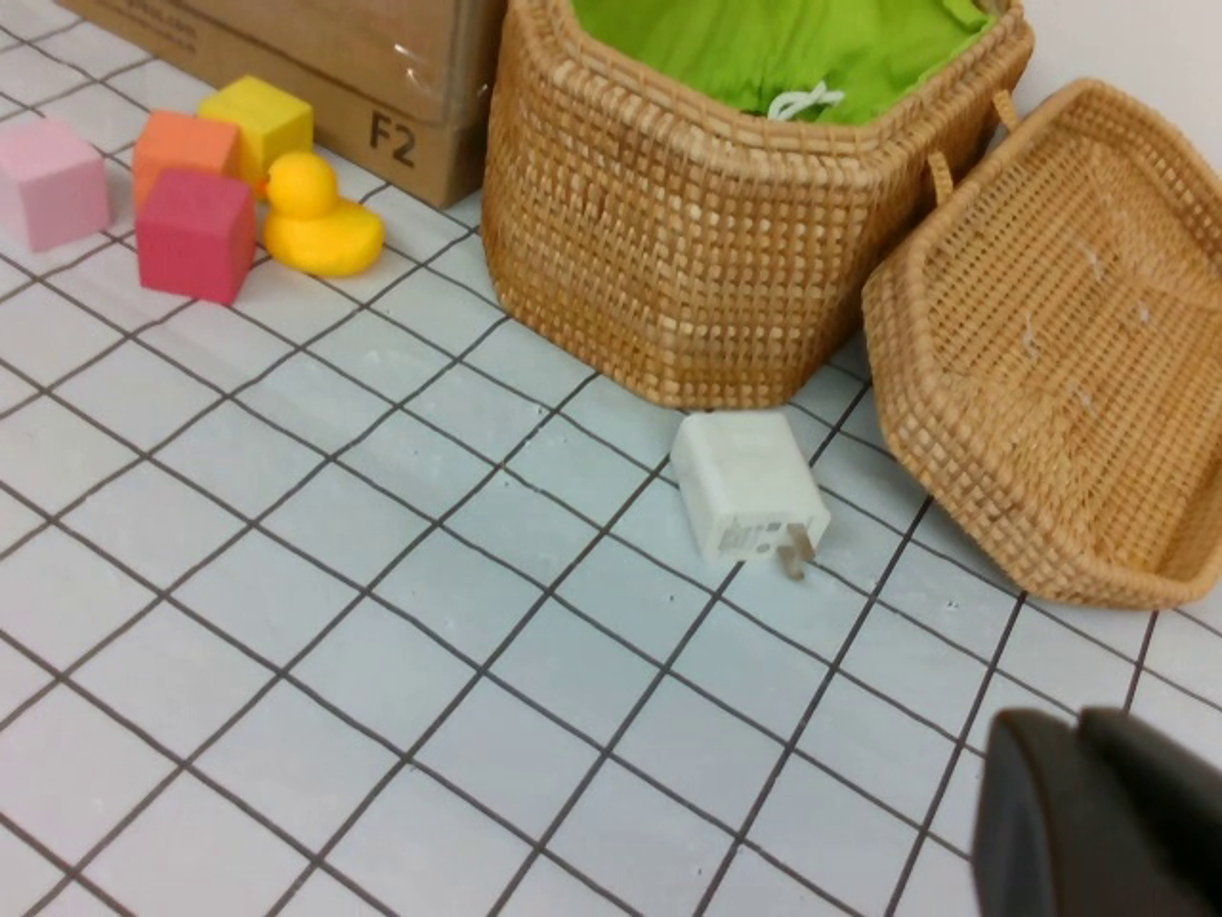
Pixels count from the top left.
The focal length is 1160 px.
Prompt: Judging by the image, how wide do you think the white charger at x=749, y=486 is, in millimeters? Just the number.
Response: 48

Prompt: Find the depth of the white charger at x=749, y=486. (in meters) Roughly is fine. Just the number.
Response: 0.43

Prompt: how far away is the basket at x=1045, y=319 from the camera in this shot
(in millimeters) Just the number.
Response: 490

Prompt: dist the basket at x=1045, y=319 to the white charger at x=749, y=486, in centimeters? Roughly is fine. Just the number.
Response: 16

